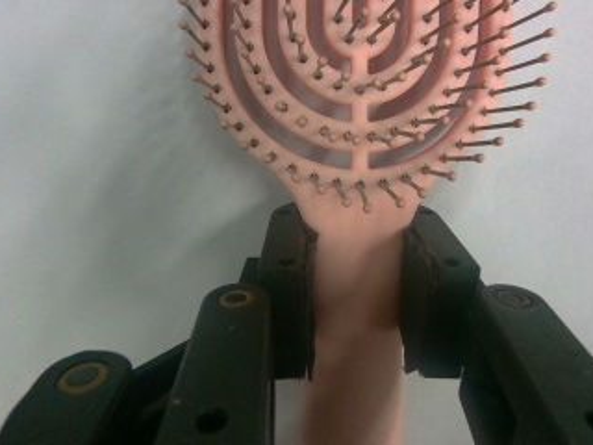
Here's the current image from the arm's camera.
the pink hairbrush at pixel (356, 112) depth value: 0.076 metres
depth of the spot at pixel (32, 314): 0.115 metres
the spot at pixel (30, 28)/the spot at pixel (456, 99) farther from lens: the spot at pixel (30, 28)
the spot at pixel (530, 30) camera distance: 0.096 metres
point-to-point distance the spot at pixel (530, 30)–the pink hairbrush at pixel (356, 112): 0.057 metres
the spot at pixel (171, 355) z distance from camera: 0.070 metres
viewer distance to the spot at pixel (317, 386): 0.091 metres
the spot at pixel (534, 245) distance from viewpoint: 0.108 metres
